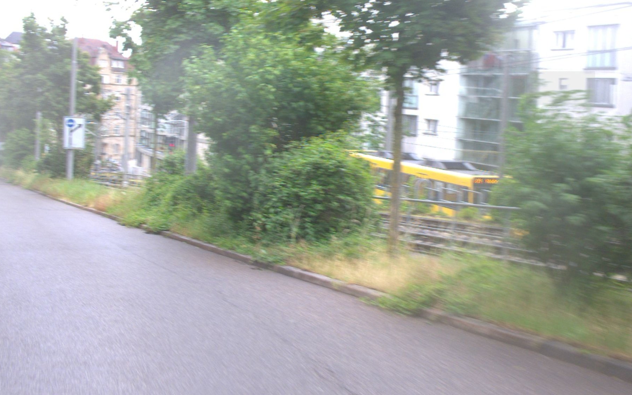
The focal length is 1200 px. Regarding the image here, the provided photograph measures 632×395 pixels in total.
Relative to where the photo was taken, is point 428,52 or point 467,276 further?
point 428,52

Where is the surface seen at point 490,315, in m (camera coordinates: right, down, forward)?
(1.61, 1.08, 11.09)

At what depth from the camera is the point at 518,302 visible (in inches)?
431

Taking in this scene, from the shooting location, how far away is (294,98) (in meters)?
21.0

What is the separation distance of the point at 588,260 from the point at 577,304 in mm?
416

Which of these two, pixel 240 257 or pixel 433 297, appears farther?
pixel 240 257

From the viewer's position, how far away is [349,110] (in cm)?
2082

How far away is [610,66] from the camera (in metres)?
61.7

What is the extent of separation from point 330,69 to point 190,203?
24.5 feet

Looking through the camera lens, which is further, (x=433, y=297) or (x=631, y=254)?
(x=433, y=297)

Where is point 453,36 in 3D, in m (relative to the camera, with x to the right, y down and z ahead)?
(1.76, -2.06, 15.47)

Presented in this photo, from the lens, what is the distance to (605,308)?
35.2ft

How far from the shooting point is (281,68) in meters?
20.6

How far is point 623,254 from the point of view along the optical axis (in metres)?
11.3

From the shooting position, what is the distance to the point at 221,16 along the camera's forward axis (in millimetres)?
24751

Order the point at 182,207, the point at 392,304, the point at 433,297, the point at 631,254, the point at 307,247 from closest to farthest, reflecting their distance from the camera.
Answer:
the point at 631,254
the point at 433,297
the point at 392,304
the point at 307,247
the point at 182,207

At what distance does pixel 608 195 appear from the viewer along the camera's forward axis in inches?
397

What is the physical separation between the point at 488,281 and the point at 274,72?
977cm

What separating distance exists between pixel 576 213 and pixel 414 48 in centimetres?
523

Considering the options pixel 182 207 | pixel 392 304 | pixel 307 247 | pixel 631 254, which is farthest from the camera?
pixel 182 207

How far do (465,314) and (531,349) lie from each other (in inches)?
58.3

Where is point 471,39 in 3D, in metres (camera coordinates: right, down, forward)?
(1.94, -1.96, 15.03)

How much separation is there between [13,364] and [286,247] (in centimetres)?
979
